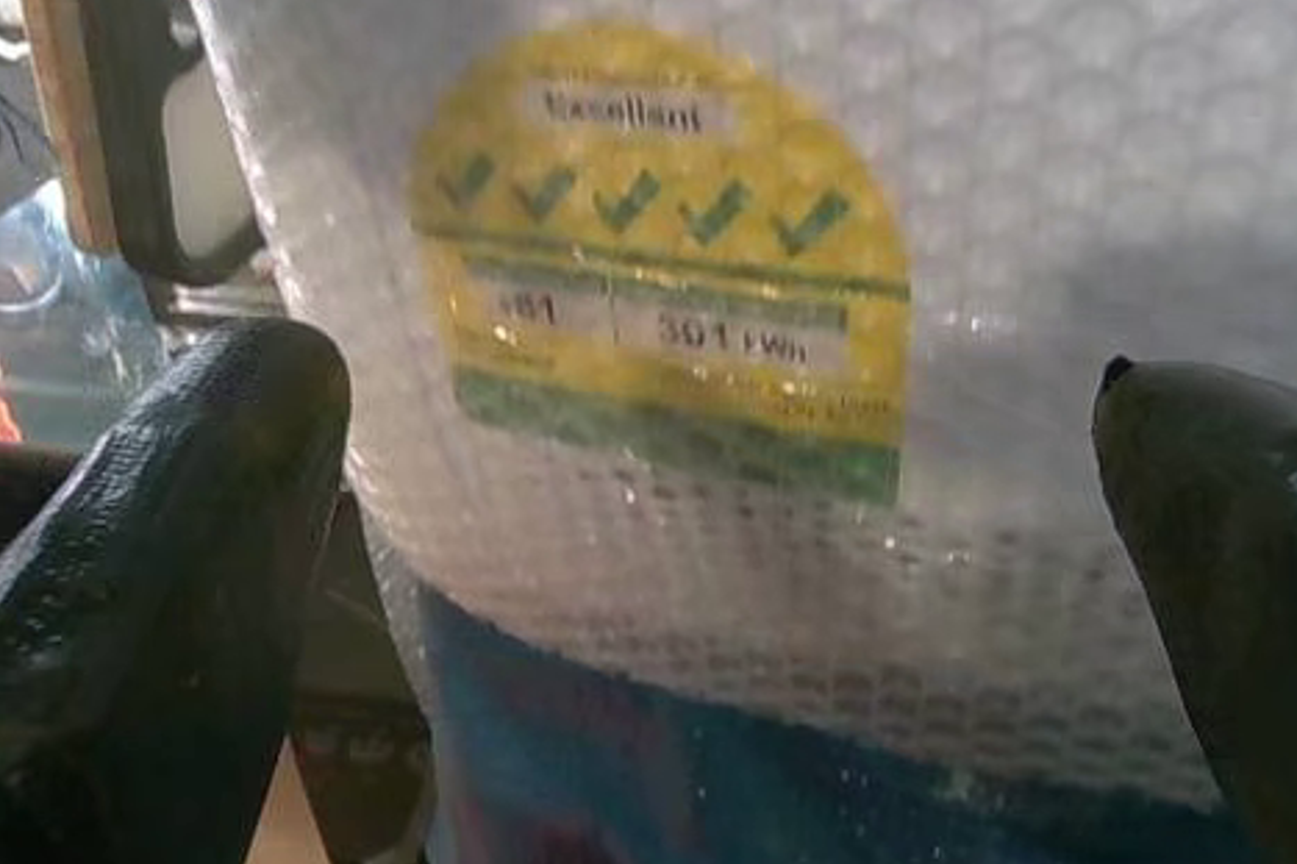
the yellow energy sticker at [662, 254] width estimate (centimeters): 7.6
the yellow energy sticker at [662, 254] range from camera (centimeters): 16.5
